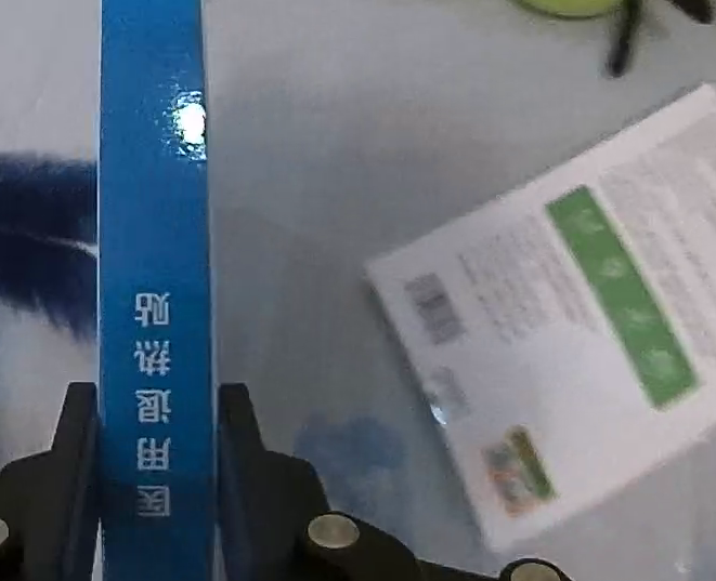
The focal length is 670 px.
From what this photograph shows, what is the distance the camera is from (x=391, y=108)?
26.1 cm

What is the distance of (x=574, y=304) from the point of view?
212 mm

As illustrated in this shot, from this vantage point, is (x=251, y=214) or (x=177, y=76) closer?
(x=177, y=76)

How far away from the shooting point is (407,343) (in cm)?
21.7

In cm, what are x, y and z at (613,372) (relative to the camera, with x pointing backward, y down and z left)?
(-20.3, 2.7, -8.3)

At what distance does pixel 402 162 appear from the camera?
252mm

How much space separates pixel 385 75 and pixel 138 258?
190mm

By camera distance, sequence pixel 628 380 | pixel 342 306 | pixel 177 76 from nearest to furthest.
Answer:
pixel 177 76 < pixel 628 380 < pixel 342 306

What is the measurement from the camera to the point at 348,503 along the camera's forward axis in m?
0.212

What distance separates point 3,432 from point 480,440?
0.181 meters

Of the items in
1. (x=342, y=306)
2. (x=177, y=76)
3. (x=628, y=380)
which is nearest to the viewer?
(x=177, y=76)

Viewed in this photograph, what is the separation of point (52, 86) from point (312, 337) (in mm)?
190

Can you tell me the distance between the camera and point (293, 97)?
0.270m

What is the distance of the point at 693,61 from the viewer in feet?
0.804

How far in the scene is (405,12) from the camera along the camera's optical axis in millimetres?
277

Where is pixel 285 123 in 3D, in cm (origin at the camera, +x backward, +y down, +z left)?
(-26.7, -6.8, 2.8)

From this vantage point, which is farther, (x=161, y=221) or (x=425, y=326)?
(x=425, y=326)

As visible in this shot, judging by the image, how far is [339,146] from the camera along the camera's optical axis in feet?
0.849

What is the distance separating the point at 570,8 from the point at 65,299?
24.1 centimetres

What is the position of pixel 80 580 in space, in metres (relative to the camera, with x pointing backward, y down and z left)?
(-0.076, 0.039, 0.033)

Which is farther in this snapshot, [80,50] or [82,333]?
[80,50]

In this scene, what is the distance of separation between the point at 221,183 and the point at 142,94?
0.157 metres

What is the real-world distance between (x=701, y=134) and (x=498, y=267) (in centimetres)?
9.7
